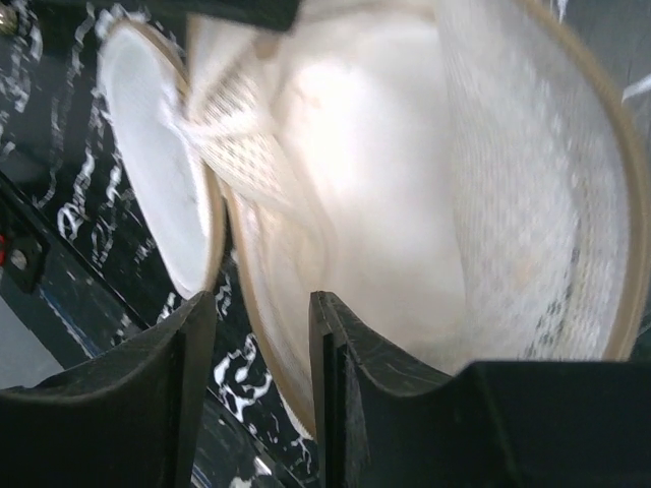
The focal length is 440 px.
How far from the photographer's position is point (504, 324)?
204 millimetres

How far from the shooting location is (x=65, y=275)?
0.393 metres

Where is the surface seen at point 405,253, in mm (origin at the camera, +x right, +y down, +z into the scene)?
(37, 5, 210)

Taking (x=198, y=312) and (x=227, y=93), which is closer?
(x=198, y=312)

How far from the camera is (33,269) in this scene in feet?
1.325

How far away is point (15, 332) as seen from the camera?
449mm

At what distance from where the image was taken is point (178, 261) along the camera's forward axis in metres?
0.290

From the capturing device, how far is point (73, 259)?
1.260ft

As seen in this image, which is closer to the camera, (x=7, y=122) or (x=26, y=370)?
(x=7, y=122)

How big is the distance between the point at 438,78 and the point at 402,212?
0.062m

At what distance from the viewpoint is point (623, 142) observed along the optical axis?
195 millimetres

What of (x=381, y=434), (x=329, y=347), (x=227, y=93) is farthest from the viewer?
(x=227, y=93)

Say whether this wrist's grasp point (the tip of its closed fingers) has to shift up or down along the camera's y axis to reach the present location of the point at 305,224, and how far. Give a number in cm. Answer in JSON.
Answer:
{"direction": "up", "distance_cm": 2.7}

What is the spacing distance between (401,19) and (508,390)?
20.3 centimetres

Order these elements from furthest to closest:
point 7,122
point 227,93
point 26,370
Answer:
point 26,370 > point 7,122 > point 227,93

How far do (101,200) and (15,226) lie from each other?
0.433ft

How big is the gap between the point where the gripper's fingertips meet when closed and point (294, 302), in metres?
0.047

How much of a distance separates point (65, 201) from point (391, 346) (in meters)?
0.372

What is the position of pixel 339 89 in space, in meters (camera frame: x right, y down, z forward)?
(0.006, -0.072, 0.209)

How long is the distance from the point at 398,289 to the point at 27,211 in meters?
0.378

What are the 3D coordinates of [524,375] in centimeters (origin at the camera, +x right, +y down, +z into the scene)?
(1.5, 1.0, 3.5)

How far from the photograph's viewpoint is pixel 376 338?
9.9cm

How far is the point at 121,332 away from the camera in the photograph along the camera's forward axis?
37.1 centimetres

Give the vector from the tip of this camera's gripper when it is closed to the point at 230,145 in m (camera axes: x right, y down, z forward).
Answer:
(-0.019, -0.060, 0.037)

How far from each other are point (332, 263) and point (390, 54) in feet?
0.326

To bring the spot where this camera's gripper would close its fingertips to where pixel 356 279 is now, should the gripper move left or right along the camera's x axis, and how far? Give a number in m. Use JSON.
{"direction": "right", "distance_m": 0.036}

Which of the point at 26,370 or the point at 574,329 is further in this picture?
the point at 26,370
